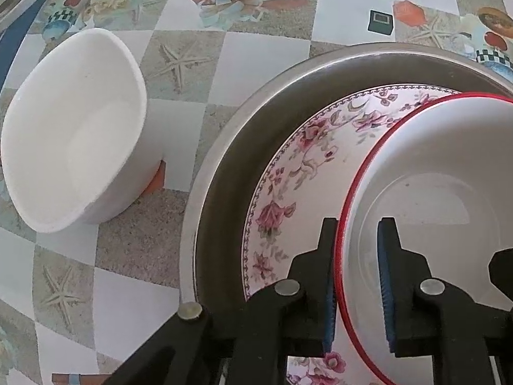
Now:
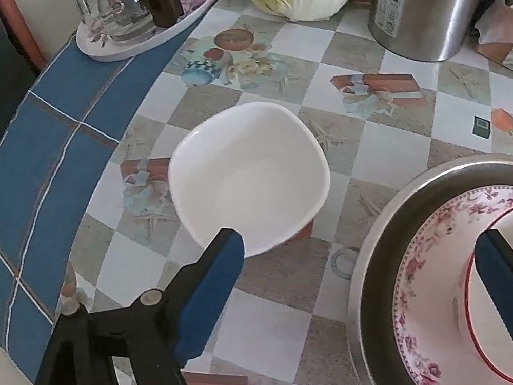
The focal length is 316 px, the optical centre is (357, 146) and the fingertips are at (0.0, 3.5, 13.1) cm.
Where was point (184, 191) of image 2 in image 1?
[13, 162]
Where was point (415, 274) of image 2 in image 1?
[280, 227]
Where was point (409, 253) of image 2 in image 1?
[259, 196]
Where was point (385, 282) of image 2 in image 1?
[233, 242]
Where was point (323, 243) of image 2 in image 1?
[179, 194]
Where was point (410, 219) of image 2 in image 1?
[266, 147]
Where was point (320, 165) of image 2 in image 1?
[136, 88]
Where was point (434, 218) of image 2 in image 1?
[295, 140]
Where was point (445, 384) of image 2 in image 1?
[354, 380]
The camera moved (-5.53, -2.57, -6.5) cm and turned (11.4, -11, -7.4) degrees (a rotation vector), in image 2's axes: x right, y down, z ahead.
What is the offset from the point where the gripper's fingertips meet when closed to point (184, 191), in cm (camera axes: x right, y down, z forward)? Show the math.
Match in image 1: (13, 162)
Lens distortion: too large to triangulate
Depth ≈ 20.2 cm
Right of the camera ≈ -12.5 cm
Down from the camera ≈ 3.2 cm
From the fingertips = (right, down, depth) − fingertips = (-12.5, 3.2, 20.2) − (0.0, 3.5, 13.1) = (-12.5, -0.3, 7.1) cm
If I closed now, would that point be between the fingertips? no
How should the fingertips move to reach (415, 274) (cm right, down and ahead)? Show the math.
Match in image 1: (280, 227)
Lens distortion: too large to triangulate
Depth ≈ 20.3 cm
Right of the camera ≈ 4.0 cm
Down from the camera ≈ 8.8 cm
From the fingertips = (right, down, depth) − fingertips = (4.0, 8.8, 20.3) − (0.0, 3.5, 13.1) = (4.0, 5.3, 7.2) cm
If I closed now, would that point be between the fingertips? no
